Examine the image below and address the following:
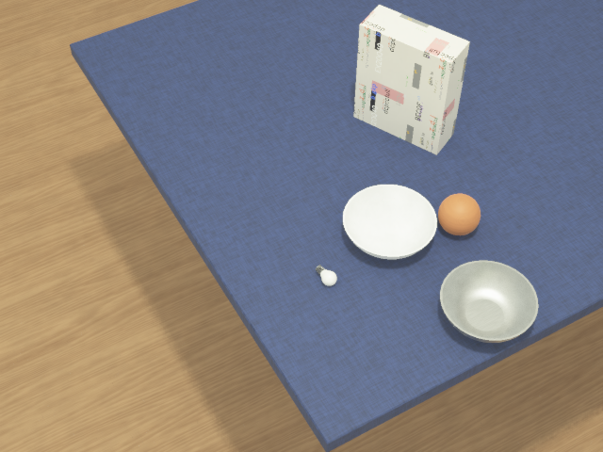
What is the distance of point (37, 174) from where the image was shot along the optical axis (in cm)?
248.5

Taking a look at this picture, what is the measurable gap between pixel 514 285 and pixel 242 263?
0.418m

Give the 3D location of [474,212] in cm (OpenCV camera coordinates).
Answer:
(26.9, -2.1, 152.8)

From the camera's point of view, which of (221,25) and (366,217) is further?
(221,25)

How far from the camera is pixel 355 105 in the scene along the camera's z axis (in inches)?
67.65

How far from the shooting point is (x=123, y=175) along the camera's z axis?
2484mm

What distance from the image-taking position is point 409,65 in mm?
1578

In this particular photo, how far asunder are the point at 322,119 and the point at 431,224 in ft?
1.035

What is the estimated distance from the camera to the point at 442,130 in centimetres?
164.5

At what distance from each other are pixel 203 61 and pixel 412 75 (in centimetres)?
43.9

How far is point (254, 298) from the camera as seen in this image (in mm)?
1492

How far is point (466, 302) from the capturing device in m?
1.483

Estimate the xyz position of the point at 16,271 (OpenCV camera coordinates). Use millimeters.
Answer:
(-664, 106, 2291)

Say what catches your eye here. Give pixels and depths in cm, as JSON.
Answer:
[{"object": "bulb", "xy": [326, 276], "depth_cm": 149.2}, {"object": "bowl", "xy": [488, 301], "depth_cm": 148.5}]

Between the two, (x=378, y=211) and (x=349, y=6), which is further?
(x=349, y=6)

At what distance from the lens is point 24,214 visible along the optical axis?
2402 mm

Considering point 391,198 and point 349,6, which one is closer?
point 391,198

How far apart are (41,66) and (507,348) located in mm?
1773
